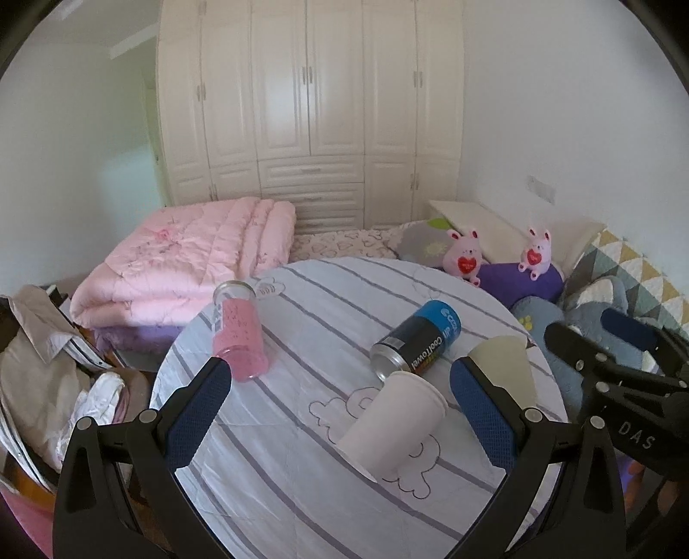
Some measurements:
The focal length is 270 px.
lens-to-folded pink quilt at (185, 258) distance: 0.893 m.
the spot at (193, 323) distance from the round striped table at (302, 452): 0.273 m.
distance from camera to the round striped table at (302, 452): 0.223 m.
